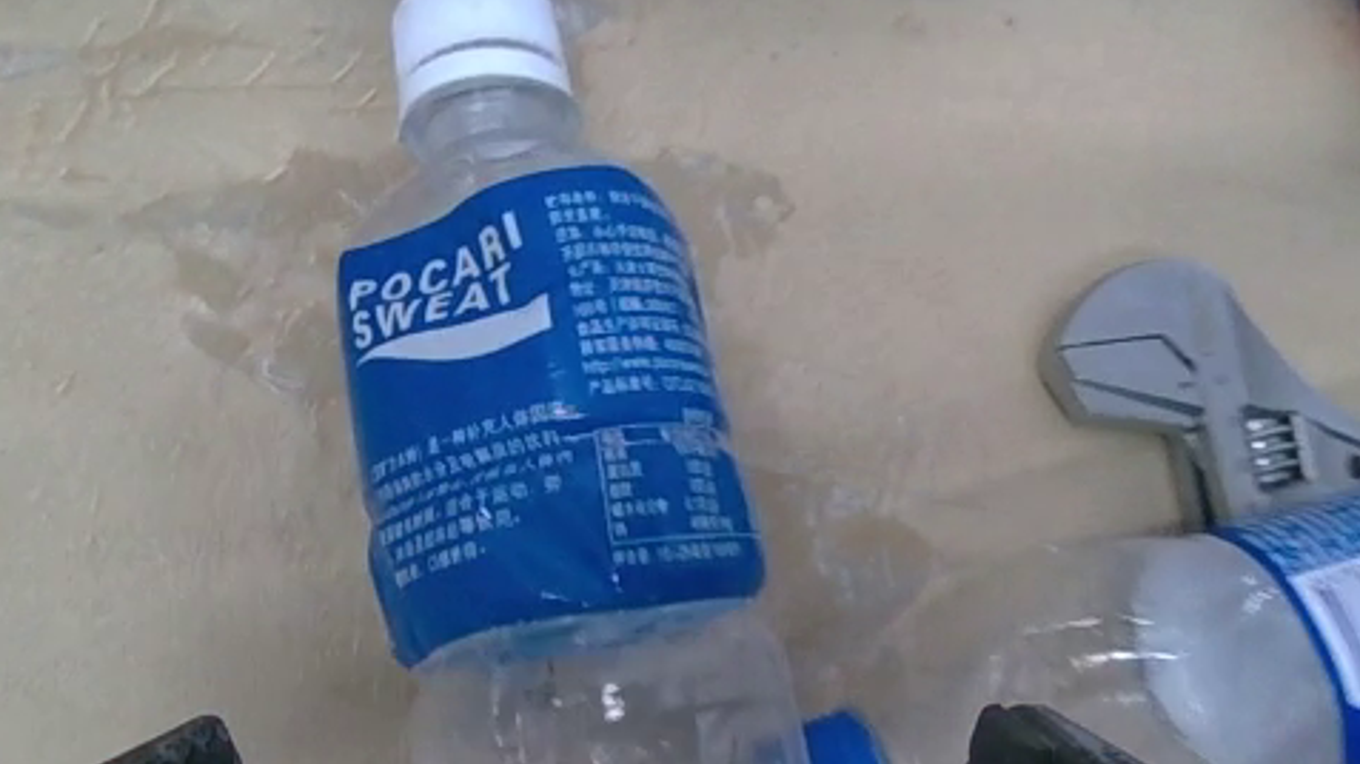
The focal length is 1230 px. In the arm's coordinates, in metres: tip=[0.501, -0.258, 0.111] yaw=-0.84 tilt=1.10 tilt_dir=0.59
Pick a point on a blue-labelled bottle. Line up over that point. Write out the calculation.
Blue-labelled bottle: pixel (565, 545)
Where the gripper would land: (549, 751)
Gap right in the picture ≈ -0.004 m
Gap up in the picture ≈ 0.027 m
Picture right, in the arm's axes = (cos(yaw), sin(yaw)) = (cos(-0.84), sin(-0.84)) = (0.667, -0.745)
Picture up, in the arm's axes = (-sin(yaw), cos(yaw)) = (0.745, 0.667)
Move = gap right · picture right + gap up · picture up = -0.004 · (0.667, -0.745) + 0.027 · (0.745, 0.667) = (0.017, 0.021) m
New position = tip + move = (0.501, -0.258) + (0.017, 0.021) = (0.518, -0.237) m
Distance to move = √(0.017² + 0.021²) = 0.027 m
Lined up before moving (within 0.02 m)? 0.027 ≥ 0.02, so no
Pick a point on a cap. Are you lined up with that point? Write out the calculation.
Cap: pixel (471, 18)
Where the gripper would land: (549, 751)
Gap right in the picture ≈ -0.020 m
Gap up in the picture ≈ 0.123 m
Picture right, in the arm's axes = (cos(yaw), sin(yaw)) = (cos(-0.84), sin(-0.84)) = (0.667, -0.745)
Picture up, in the arm's axes = (-sin(yaw), cos(yaw)) = (0.745, 0.667)
Move = gap right · picture right + gap up · picture up = -0.020 · (0.667, -0.745) + 0.123 · (0.745, 0.667) = (0.078, 0.097) m
New position = tip + move = (0.501, -0.258) + (0.078, 0.097) = (0.579, -0.161) m
Distance to move = √(0.078² + 0.097²) = 0.124 m
Lined up (within 0.02 m)? 0.124 ≥ 0.02, so no
